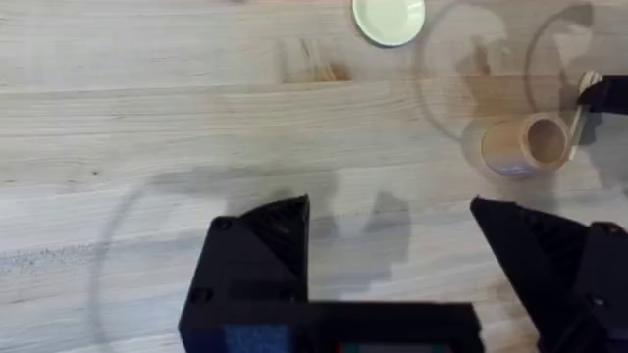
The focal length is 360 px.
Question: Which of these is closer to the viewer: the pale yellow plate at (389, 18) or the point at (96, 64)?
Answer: I'd say the point at (96, 64).

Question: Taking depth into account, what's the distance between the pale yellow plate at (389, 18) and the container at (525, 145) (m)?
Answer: roughly 0.19m

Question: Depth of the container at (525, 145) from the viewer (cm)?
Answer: That's 35cm.

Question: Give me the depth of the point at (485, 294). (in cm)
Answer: 39cm.

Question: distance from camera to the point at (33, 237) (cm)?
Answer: 31cm.

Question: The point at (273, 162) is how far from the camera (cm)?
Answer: It's roughly 35cm from the lens.

